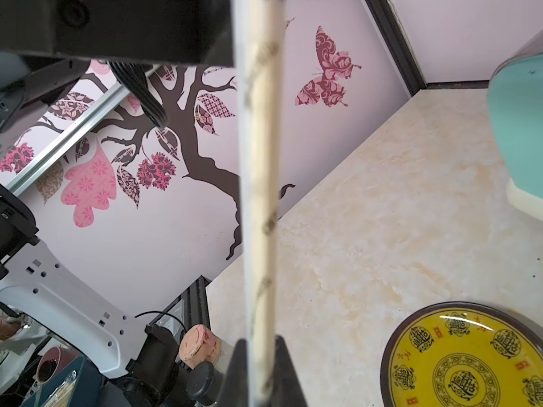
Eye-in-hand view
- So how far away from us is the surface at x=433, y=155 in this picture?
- 55.3 centimetres
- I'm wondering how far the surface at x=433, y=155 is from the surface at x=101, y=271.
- 76.2 centimetres
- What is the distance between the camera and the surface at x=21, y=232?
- 33.5 centimetres
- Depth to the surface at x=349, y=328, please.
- 42.1 centimetres
